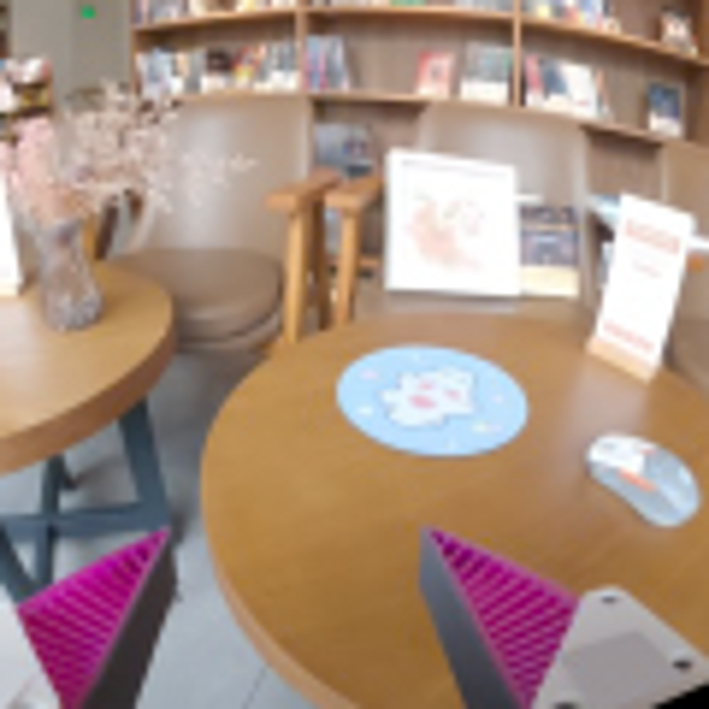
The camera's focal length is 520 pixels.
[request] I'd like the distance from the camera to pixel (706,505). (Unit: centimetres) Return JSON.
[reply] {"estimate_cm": 39.6}
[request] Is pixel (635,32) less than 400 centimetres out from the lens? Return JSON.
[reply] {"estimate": true}
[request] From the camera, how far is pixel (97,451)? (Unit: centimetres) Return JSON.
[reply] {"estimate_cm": 117.2}
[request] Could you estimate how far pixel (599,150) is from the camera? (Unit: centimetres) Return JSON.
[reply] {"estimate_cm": 200.0}
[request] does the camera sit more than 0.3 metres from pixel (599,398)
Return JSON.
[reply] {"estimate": true}
